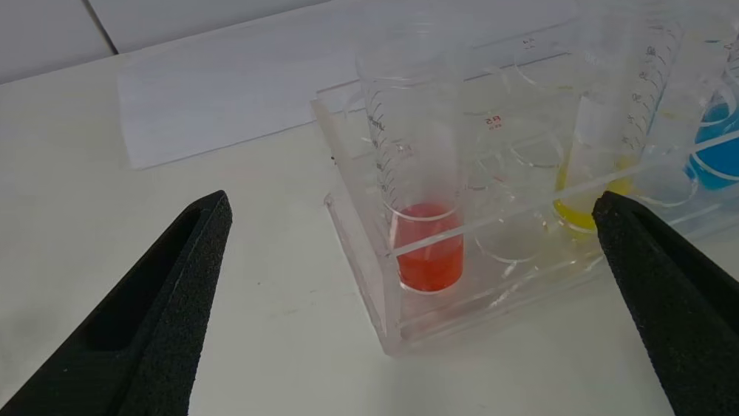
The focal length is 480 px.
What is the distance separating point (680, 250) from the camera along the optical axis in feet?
0.310

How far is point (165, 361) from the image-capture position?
3.24 inches

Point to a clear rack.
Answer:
(379,307)

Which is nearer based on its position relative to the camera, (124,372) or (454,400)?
(124,372)

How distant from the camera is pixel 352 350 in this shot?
203 millimetres

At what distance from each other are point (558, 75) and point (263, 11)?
0.208m

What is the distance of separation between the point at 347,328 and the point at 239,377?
5.0 centimetres

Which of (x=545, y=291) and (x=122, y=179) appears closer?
(x=545, y=291)

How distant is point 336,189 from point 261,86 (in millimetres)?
93

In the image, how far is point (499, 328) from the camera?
0.674ft

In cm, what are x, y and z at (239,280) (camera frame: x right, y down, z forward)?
(-6.1, 3.4, 22.4)

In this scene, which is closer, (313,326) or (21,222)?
(313,326)

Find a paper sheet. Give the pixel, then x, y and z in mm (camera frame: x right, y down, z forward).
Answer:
(215, 107), at (-92, -60, 287)

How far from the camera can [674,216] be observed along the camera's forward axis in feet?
0.760

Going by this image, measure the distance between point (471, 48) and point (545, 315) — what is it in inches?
7.16

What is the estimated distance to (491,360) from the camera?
19.8cm

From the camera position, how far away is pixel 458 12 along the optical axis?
0.331 m

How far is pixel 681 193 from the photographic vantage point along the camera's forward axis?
0.230 meters

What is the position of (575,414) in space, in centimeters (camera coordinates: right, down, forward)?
(8.1, 8.2, 18.4)
